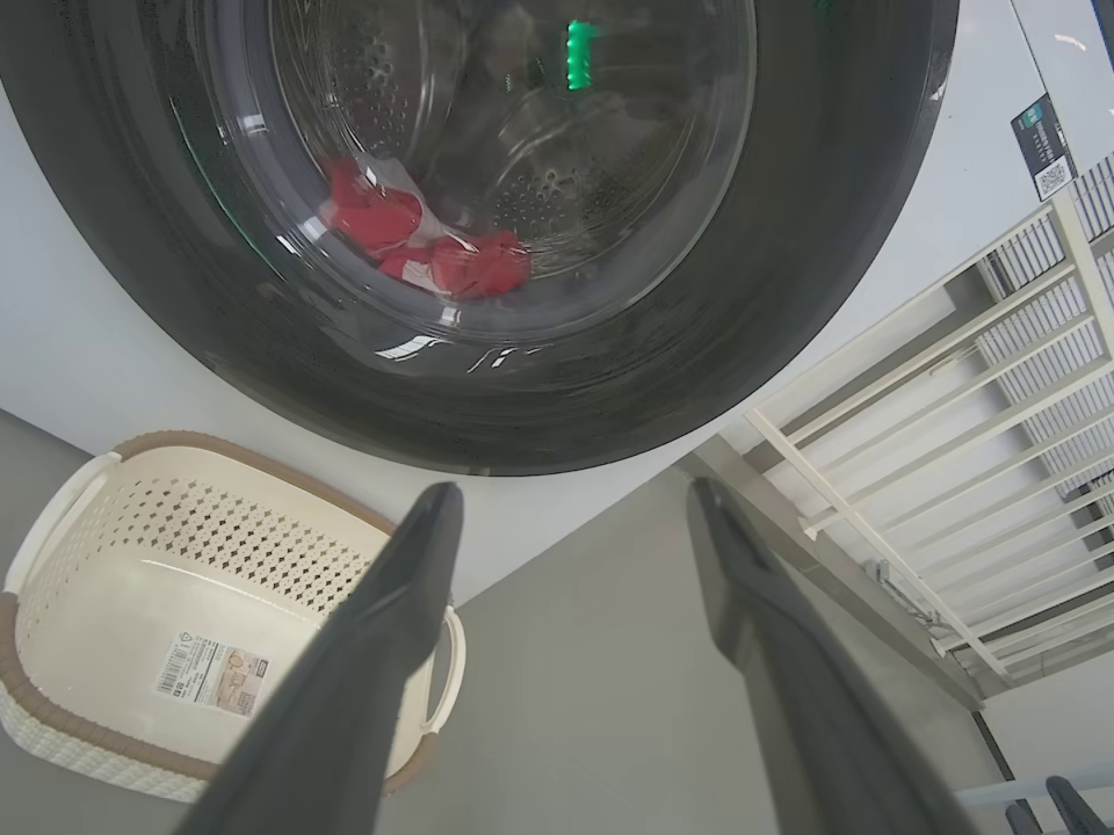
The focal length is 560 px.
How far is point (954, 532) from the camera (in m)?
1.89
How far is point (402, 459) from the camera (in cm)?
43.3
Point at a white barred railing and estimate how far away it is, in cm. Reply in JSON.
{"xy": [990, 463], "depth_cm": 170.1}
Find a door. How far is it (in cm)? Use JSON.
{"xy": [817, 290], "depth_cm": 34.6}
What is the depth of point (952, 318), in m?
1.48
